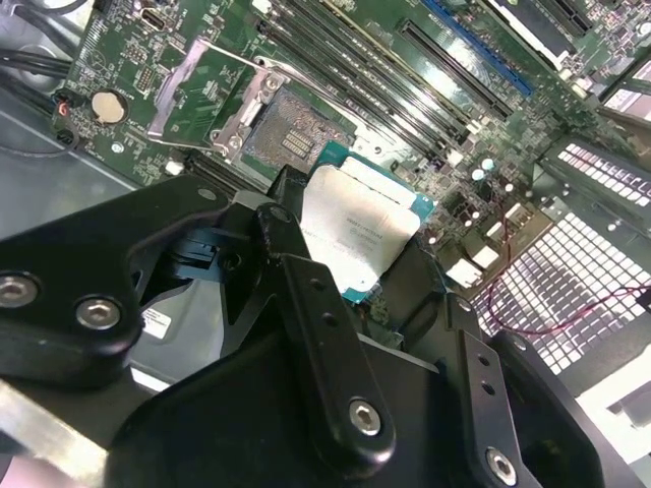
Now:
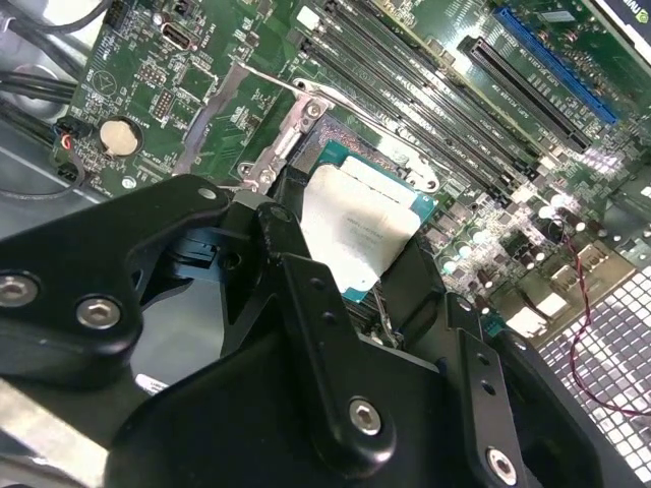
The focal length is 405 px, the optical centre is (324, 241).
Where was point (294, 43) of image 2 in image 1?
[251, 24]
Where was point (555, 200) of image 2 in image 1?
[486, 164]
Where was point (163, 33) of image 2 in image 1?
[142, 16]
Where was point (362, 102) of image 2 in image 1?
[314, 76]
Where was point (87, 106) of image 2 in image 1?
[81, 80]
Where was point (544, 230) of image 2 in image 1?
[478, 191]
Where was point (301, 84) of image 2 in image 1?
[262, 62]
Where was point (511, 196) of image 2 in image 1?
[446, 160]
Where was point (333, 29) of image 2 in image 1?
[285, 14]
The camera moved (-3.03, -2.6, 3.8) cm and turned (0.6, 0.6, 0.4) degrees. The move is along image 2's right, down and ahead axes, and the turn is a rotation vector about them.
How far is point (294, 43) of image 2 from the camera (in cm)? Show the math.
Match in image 1: (251, 24)
Lens distortion: small
Corrected for the turn = (251, 24) rotated by (-0.6, -0.6, -0.4) degrees = (246, 30)
Disparity in x = 246 - 294 = -48 px
Pixels from centre = 246 - 324 = -78 px
Depth = (focal length * move right - pixels from centre * move ahead) / disparity = (405 * (-3.03) - (-78) * 3.8) / (-48) = (-1227.15 - (-296.4)) / (-48) = -930.75 / (-48) = 19.4 cm
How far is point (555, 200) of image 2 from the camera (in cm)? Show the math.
Match in image 1: (486, 164)
Lens distortion: small
Corrected for the turn = (486, 164) rotated by (-0.6, -0.6, -0.4) degrees = (480, 168)
Disparity in x = 480 - 555 = -75 px
Pixels from centre = 480 - 324 = 156 px
Depth = (focal length * move right - pixels from centre * move ahead) / disparity = (405 * (-3.03) - 156 * 3.8) / (-75) = (-1227.15 - 592.8) / (-75) = -1819.95 / (-75) = 24.3 cm
